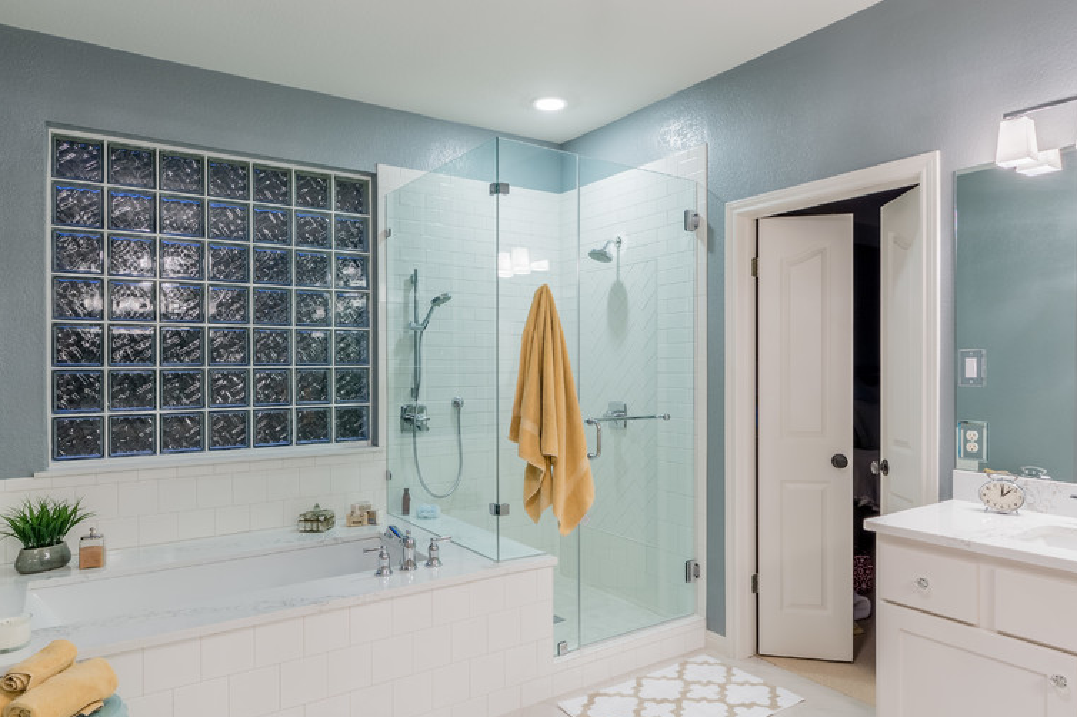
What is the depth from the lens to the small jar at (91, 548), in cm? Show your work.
Opposite edges: (91, 527), (91, 569)
Actual span across the line of sight ~ 16.4 cm
Span in pixels = 569 - 527 = 42 px
Focal length ~ 690 px
Depth = focal length * actual span / span in pixels = 690 * 16.4 / 42 = 269.4 cm
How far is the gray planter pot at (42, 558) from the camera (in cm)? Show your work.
Opposite edges: (14, 563), (71, 553)
Actual span across the line of sight ~ 21.8 cm
Span in pixels = sqrt((71 - 14)**2 + (563 - 553)**2) = 58 px
Depth = focal length * actual span / span in pixels = 690 * 21.8 / 58 = 259.3 cm
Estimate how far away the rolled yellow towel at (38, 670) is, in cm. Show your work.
Opposite edges: (3, 690), (74, 645)
Actual span across the line of sight ~ 21.0 cm
Span in pixels = sqrt((74 - 3)**2 + (690 - 645)**2) = 84 px
Depth = focal length * actual span / span in pixels = 690 * 21.0 / 84 = 172.5 cm
